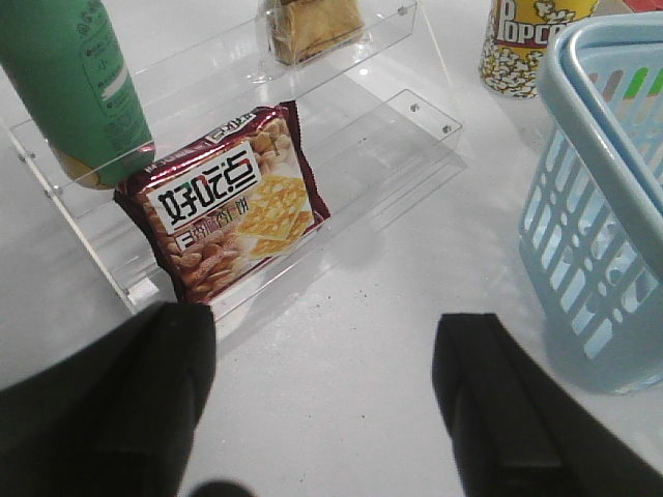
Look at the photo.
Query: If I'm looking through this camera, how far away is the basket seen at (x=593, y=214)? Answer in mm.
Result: about 322 mm
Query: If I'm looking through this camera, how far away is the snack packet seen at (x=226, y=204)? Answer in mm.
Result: about 370 mm
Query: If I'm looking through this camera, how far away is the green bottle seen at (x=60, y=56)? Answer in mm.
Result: about 279 mm
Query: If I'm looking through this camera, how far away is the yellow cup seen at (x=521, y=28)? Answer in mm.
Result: about 509 mm
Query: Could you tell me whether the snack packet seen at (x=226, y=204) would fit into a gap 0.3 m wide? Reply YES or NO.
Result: YES
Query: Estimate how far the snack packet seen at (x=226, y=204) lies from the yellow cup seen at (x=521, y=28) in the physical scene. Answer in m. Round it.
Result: about 0.35 m
